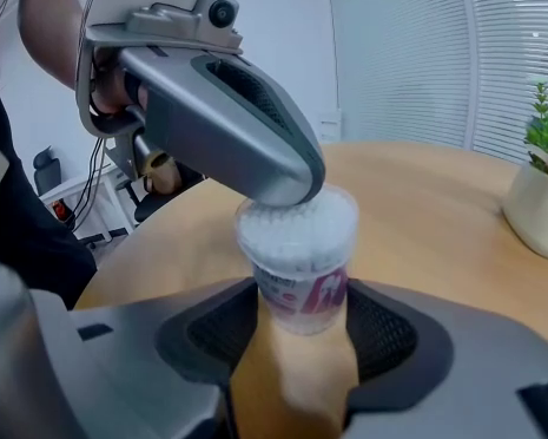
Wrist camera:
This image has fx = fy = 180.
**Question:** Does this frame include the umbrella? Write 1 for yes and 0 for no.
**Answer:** 0

